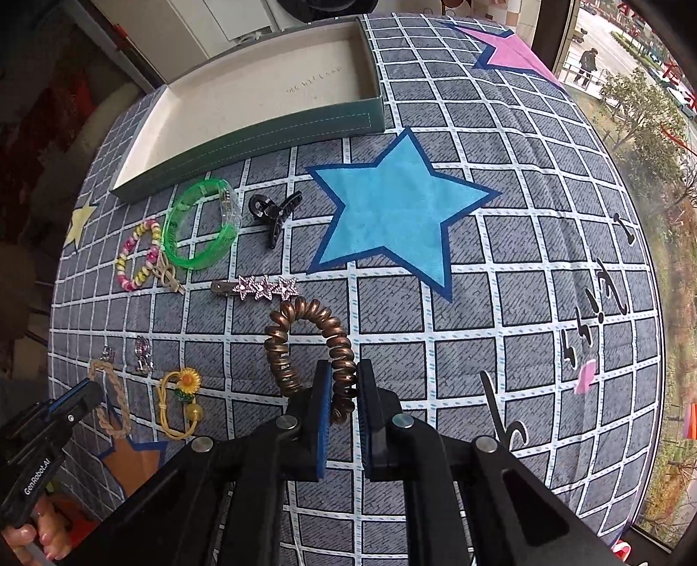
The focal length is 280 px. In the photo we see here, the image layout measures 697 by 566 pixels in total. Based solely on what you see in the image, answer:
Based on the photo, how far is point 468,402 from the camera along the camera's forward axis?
136 mm

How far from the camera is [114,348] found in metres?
0.192

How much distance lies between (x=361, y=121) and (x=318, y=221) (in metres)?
0.086

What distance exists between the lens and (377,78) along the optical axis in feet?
0.561

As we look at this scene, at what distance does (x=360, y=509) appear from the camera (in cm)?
12.8

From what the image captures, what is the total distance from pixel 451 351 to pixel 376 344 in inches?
1.74

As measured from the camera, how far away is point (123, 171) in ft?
0.719

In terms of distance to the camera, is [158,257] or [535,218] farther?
[158,257]

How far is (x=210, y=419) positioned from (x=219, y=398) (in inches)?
0.77

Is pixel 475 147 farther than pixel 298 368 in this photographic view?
Yes

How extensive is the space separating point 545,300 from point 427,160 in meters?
0.126

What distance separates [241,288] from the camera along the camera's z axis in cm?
17.0

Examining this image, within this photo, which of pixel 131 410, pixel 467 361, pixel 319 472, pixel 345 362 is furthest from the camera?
pixel 131 410

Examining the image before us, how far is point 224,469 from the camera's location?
54 mm

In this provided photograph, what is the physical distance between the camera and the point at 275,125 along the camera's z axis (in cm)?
17.9

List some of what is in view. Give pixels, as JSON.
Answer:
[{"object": "coiled hair tie", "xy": [304, 348]}]

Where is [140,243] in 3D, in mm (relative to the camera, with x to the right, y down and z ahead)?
(-208, -44, 216)

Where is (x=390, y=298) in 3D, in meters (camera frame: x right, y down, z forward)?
(0.025, 0.009, 0.161)
